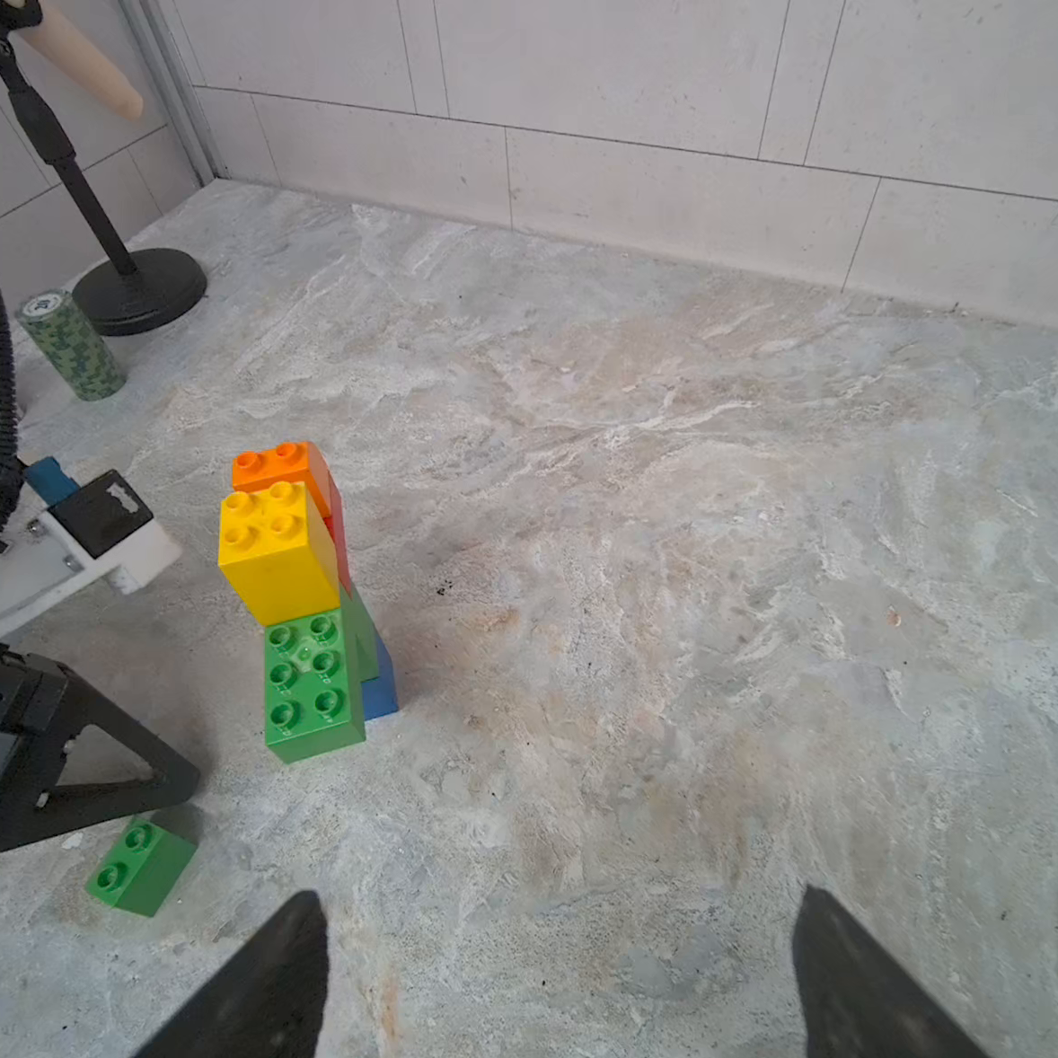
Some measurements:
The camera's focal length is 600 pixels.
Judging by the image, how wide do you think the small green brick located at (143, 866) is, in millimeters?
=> 31 millimeters
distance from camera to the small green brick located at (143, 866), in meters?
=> 0.270 meters
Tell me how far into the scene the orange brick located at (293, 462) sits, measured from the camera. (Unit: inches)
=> 10.0 inches
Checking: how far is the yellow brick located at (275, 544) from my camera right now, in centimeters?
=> 22.2 centimeters
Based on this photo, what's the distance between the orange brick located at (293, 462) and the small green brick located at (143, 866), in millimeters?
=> 182 millimeters
